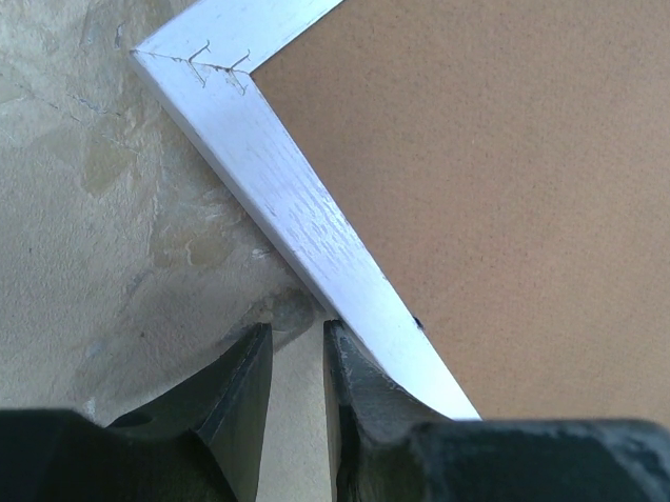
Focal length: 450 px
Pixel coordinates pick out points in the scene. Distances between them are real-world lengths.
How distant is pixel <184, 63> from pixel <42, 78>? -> 3.4 cm.
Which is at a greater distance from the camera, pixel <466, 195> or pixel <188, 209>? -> Pixel <466, 195>.
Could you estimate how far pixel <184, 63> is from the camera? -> 11.5 cm.
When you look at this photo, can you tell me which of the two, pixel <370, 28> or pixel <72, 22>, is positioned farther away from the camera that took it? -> Pixel <370, 28>.
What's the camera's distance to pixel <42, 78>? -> 10.6 cm.
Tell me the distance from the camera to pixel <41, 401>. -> 12.5 cm.
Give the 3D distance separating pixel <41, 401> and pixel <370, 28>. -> 14.1 cm.
